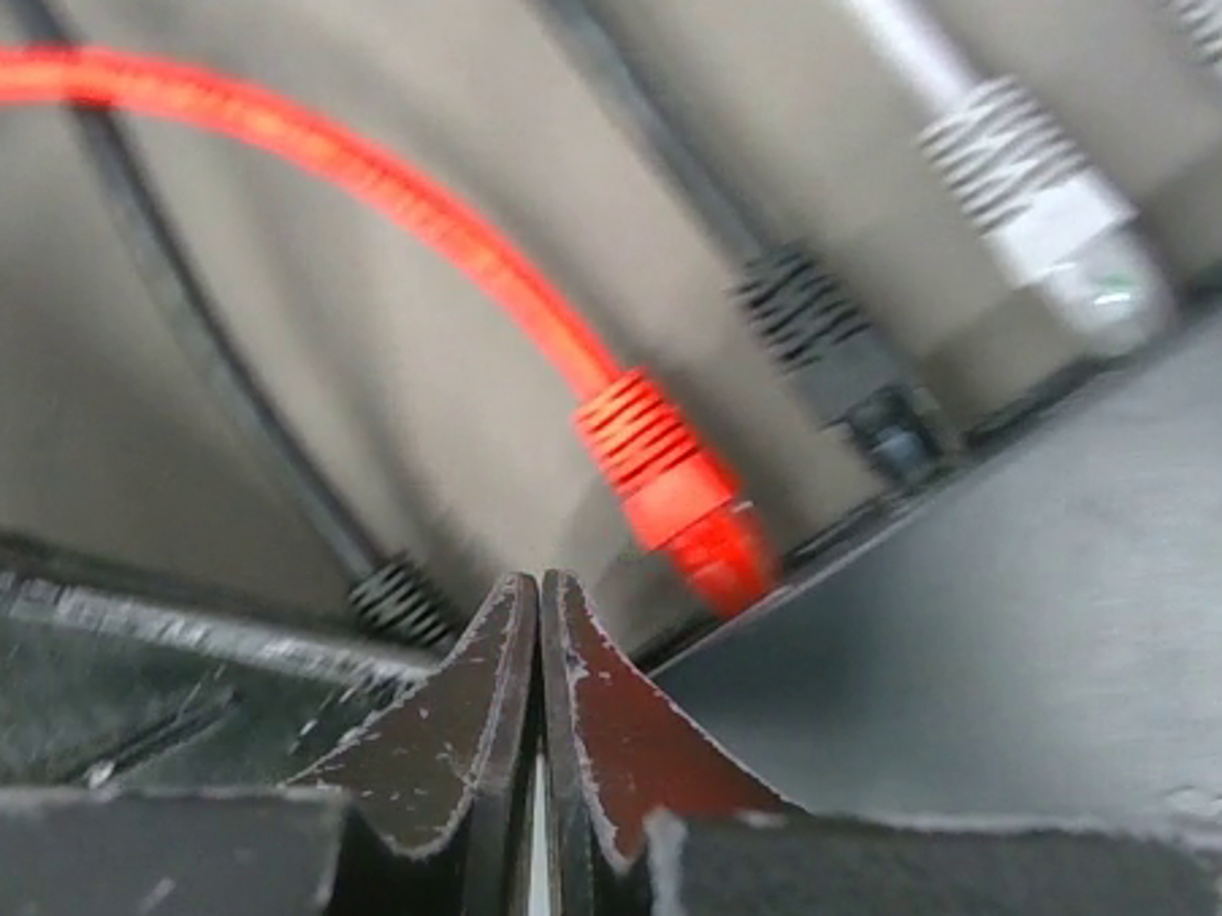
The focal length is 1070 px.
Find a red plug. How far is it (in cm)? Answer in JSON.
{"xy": [684, 502], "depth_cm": 13.8}
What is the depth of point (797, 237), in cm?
14.2
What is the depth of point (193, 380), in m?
0.176
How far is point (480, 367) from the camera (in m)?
0.160
